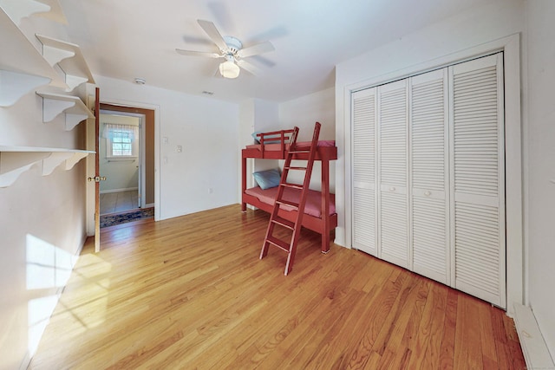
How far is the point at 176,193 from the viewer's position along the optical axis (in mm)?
3752

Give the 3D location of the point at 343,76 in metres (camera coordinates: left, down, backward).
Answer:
(-0.82, -1.34, -2.42)

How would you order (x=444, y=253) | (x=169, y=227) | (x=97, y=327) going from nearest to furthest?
(x=97, y=327) < (x=444, y=253) < (x=169, y=227)

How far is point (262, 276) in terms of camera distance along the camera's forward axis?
1.93m

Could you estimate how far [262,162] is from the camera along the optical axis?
4.29 m

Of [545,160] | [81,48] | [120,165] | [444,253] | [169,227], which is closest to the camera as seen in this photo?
[545,160]

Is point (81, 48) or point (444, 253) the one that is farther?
point (81, 48)

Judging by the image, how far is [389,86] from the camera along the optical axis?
6.80 feet

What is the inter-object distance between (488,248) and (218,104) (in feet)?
14.8

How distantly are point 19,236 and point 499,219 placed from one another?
3.17 meters

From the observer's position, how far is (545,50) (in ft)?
3.70

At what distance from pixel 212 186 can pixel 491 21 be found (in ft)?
14.1

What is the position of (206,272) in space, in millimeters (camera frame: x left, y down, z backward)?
(722, 894, -1993)

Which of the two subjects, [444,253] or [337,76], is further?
[337,76]

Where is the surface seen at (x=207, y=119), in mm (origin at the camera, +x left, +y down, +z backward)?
(1445, -1364, -4039)

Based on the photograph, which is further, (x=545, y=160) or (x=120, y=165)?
(x=120, y=165)

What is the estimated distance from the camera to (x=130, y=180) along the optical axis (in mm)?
6152

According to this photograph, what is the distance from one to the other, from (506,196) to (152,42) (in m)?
3.48

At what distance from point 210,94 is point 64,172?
8.39 feet

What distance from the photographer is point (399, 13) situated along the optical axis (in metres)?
1.63

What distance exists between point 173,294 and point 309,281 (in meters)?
1.22

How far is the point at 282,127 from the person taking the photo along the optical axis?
4.47m

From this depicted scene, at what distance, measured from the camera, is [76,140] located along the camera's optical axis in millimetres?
2318
